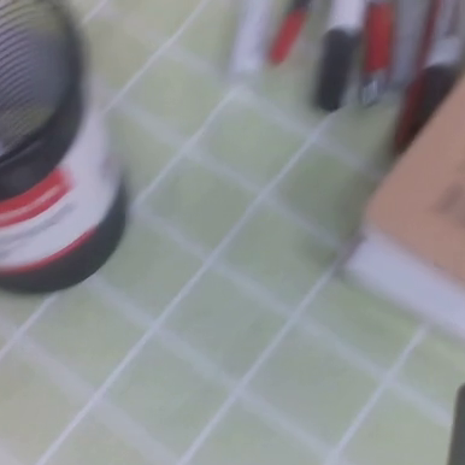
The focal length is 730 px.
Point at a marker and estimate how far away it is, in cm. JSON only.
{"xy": [330, 69], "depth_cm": 35.1}
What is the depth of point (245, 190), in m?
0.342
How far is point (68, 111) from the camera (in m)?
0.251
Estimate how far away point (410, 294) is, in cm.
29.4
